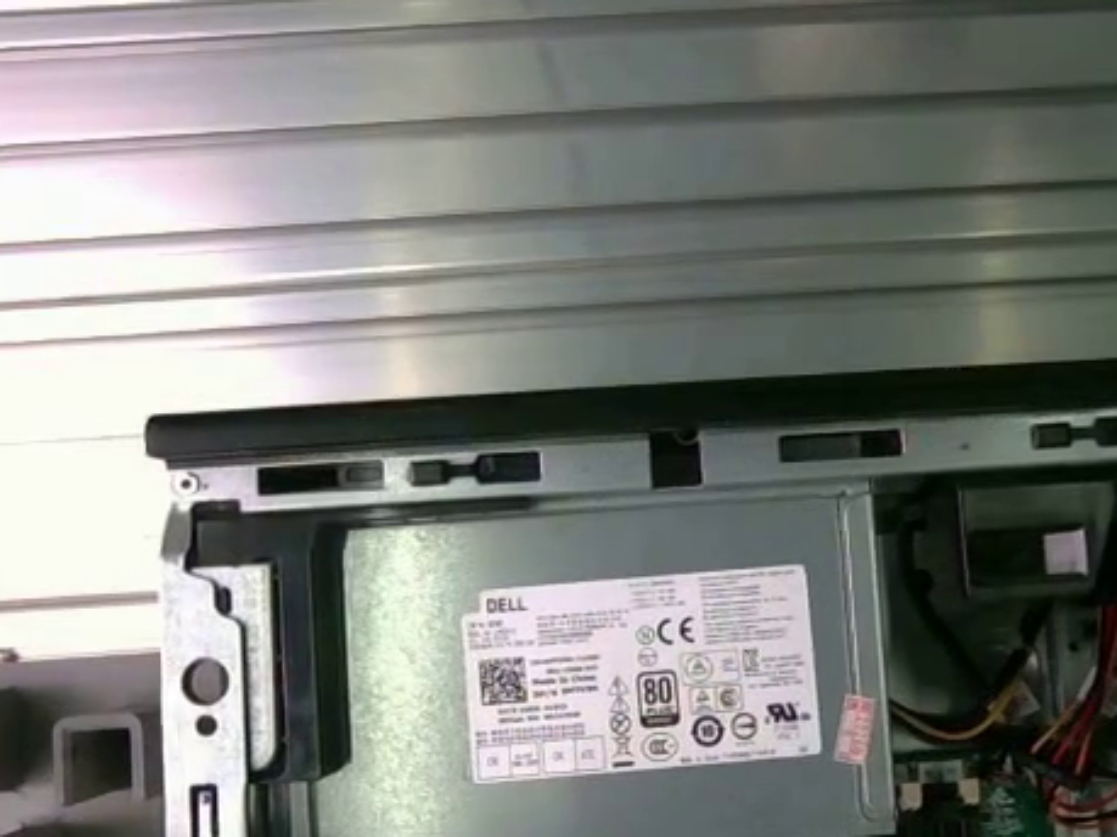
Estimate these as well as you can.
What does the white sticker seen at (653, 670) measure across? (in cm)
Approximately 4.2 cm
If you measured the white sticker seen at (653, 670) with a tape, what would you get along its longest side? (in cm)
Approximately 7.7 cm
